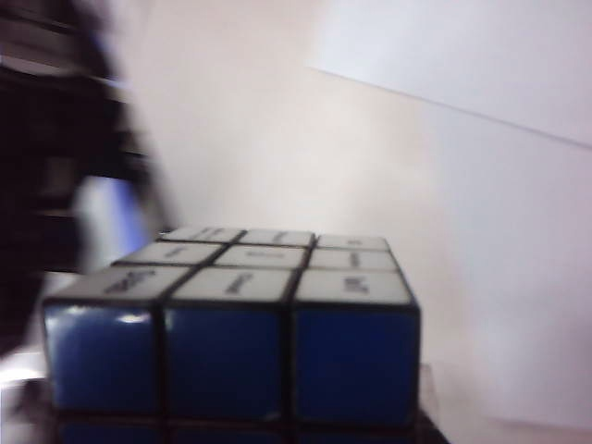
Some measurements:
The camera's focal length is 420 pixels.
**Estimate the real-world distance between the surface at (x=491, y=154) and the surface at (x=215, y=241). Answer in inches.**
4.0

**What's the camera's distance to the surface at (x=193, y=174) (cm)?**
32.7

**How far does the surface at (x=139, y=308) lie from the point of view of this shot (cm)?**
7.0

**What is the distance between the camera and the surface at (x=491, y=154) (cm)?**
14.9

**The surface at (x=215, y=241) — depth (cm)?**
11.5

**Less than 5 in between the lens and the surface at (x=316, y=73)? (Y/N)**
N

